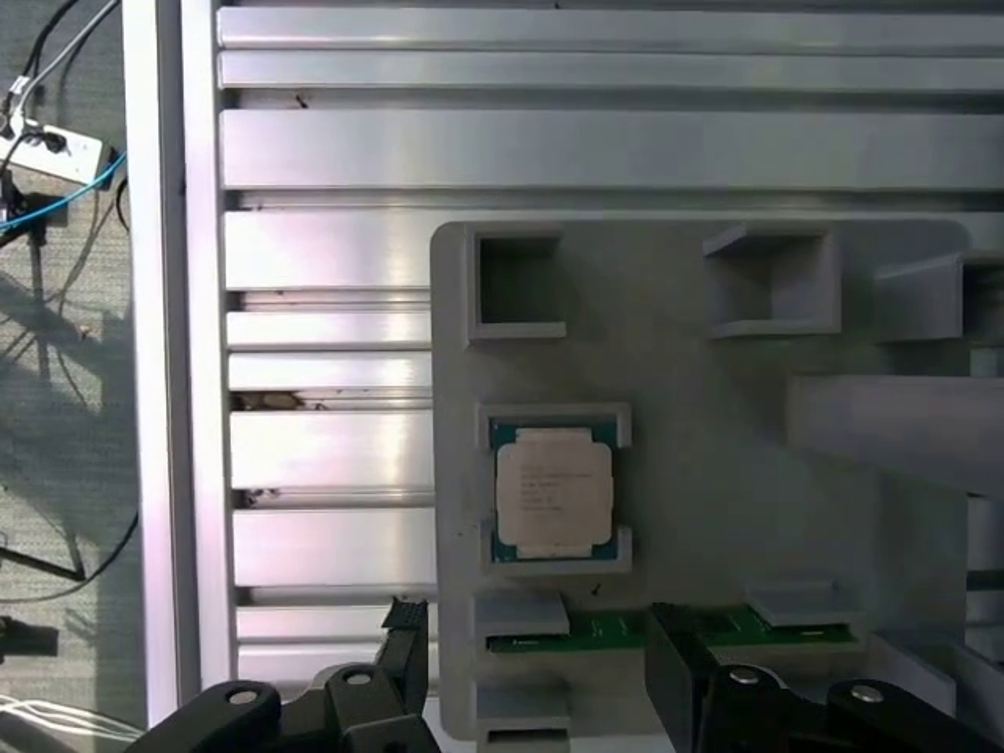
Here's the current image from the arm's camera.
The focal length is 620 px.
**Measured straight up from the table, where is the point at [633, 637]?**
Its height is 0.023 metres.

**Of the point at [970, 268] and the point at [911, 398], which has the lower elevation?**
It's the point at [970, 268].

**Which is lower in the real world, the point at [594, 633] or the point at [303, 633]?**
The point at [303, 633] is lower.

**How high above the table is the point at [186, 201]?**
It's 0.000 metres up.

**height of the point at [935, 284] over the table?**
It's 0.038 metres up.

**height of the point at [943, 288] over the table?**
Its height is 0.041 metres.

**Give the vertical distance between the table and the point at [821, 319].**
Its height is 0.043 metres.

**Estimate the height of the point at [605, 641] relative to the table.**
Its height is 0.026 metres.

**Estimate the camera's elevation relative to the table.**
It's 0.249 metres up.

